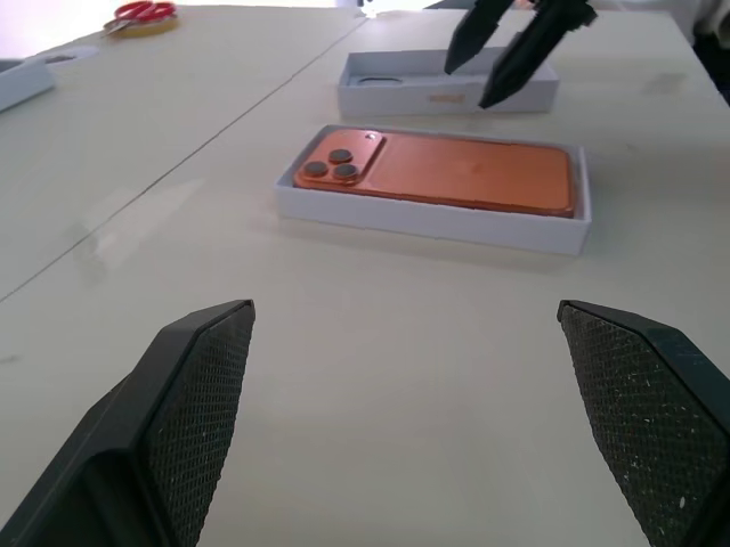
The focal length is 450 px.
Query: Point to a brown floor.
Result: Can't see any brown floor
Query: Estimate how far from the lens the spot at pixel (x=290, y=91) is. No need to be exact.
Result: Approx. 0.45 meters
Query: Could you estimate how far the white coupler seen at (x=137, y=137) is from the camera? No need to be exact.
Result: No white coupler in view
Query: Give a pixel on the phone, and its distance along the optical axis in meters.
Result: (x=445, y=171), 0.27 meters
